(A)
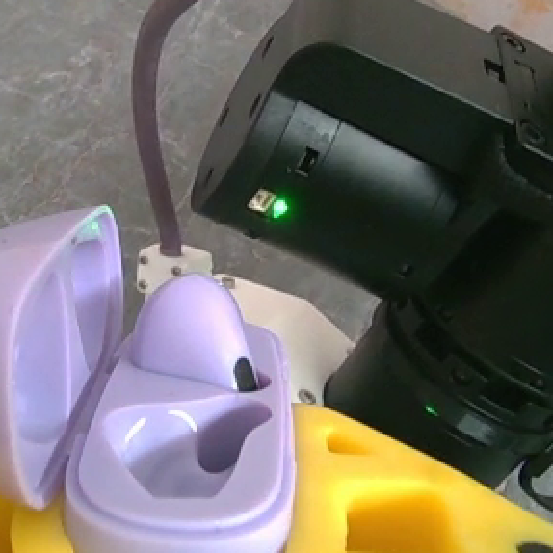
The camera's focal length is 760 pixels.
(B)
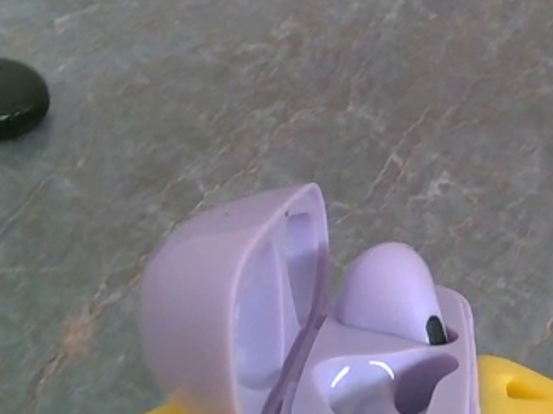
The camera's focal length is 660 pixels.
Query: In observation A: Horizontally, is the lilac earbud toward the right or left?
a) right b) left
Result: b
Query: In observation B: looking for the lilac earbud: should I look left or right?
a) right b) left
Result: a
